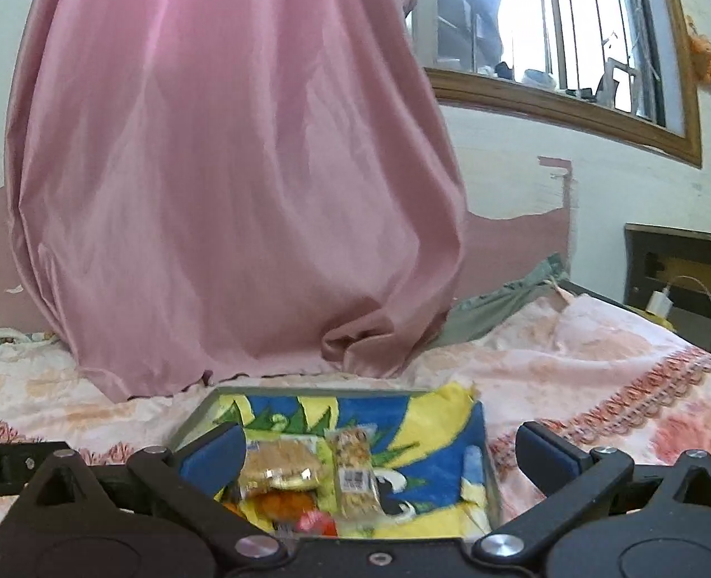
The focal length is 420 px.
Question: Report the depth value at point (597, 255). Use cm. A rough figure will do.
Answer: Roughly 93 cm.

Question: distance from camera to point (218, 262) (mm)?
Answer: Roughly 719 mm.

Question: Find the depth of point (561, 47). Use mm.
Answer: Roughly 930 mm.

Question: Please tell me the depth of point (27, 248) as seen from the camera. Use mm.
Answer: Roughly 578 mm.

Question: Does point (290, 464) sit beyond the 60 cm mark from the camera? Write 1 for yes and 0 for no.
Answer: 0

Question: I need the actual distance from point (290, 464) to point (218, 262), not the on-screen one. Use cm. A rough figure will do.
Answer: Roughly 45 cm.

